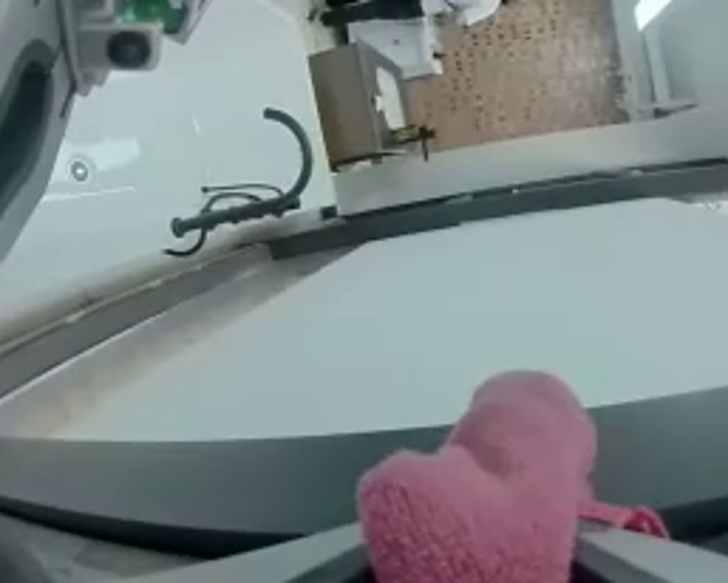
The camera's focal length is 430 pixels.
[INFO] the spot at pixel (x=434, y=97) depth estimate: 336.0 cm
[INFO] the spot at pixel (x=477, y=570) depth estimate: 7.1 cm
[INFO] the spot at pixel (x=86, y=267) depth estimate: 71.1 cm
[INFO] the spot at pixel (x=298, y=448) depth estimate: 18.4 cm
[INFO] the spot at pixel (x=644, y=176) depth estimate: 134.6 cm
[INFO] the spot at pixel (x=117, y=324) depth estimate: 114.8 cm
